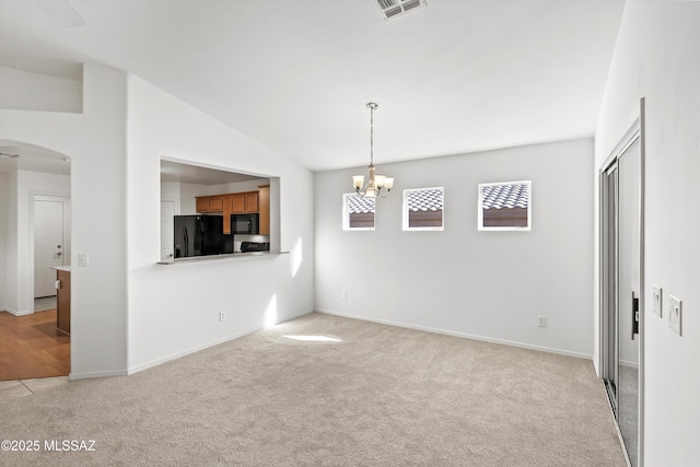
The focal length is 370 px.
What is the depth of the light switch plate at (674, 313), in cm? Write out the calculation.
Endpoints: (675, 297), (675, 332)
Real size: about 12.4 cm
Size in pixels = 332 - 297 = 35 px
Distance = focal length * real size / size in pixels = 370 * 12.4 / 35 = 131.1 cm
